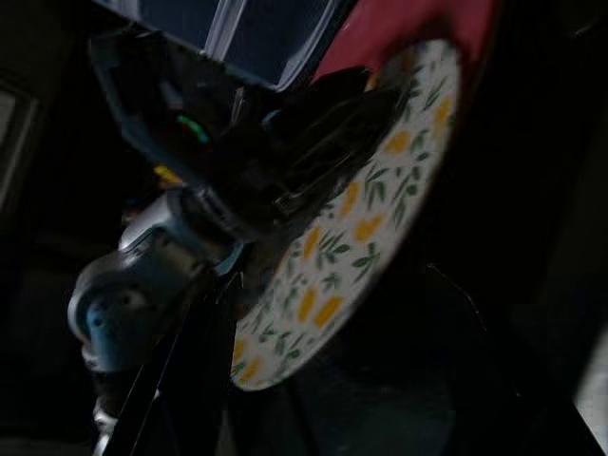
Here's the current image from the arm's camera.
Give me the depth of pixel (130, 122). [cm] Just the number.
18.5
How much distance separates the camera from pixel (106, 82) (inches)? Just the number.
7.0
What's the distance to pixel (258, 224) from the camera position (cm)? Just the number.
21.2
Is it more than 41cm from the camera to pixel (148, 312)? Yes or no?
No
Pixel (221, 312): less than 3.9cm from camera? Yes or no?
No
